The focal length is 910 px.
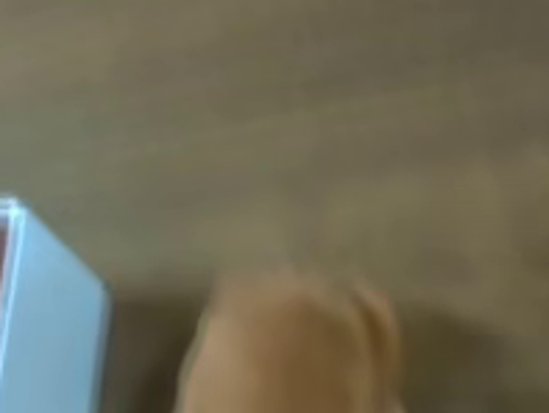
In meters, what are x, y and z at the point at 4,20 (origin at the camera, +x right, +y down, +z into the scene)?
(-0.159, -0.110, 0.525)

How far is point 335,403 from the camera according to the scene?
0.307 meters

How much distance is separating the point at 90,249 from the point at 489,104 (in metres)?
0.189

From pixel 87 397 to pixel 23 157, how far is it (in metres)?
0.148

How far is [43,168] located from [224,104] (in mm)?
100

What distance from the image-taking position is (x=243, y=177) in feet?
1.430

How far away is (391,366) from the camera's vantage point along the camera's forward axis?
0.339m

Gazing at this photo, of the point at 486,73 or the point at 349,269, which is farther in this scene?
the point at 486,73

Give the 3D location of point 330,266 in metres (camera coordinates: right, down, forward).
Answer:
(0.022, 0.026, 0.404)

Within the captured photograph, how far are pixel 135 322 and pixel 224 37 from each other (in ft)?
0.516

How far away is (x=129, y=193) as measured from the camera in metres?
0.446

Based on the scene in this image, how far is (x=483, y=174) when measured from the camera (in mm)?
409

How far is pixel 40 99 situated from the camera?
49.0 cm

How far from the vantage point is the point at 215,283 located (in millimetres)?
413

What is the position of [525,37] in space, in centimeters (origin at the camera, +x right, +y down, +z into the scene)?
(10.4, -7.1, 43.5)

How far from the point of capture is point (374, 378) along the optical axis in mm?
326

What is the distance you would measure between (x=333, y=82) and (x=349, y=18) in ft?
0.119

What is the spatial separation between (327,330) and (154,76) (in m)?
0.212

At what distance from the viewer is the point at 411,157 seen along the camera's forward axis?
420 mm
